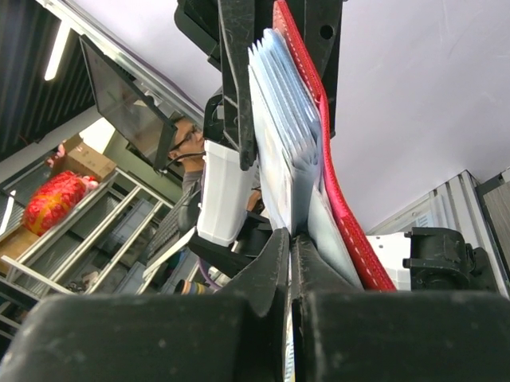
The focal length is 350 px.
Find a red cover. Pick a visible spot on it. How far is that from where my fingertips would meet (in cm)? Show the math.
Where the fingertips would meet: at (289, 237), depth ≈ 14.9 cm
Red cover: at (60, 194), depth ≈ 338.6 cm
Forward = object depth - fingertip depth = 338.6 - 14.9 = 323.7 cm
Right of the fingertips ≈ -233.7 cm
Down from the fingertips ≈ -2.5 cm
Total distance = √(forward² + right² + down²) = √(323.7² + (-233.7)² + (-2.5)²) = 399.3 cm
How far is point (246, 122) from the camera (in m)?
0.168
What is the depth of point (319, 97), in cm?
13.5
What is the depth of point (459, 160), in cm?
69.1
